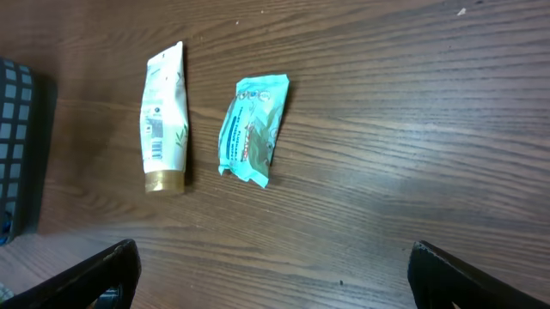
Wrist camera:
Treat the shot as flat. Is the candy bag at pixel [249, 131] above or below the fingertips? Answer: above
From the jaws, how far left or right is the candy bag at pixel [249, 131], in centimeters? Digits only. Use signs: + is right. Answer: -2.5
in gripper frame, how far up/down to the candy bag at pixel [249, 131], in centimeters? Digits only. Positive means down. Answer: 3.2
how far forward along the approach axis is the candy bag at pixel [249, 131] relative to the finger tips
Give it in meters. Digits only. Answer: 0.208
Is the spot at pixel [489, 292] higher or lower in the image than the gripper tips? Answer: lower
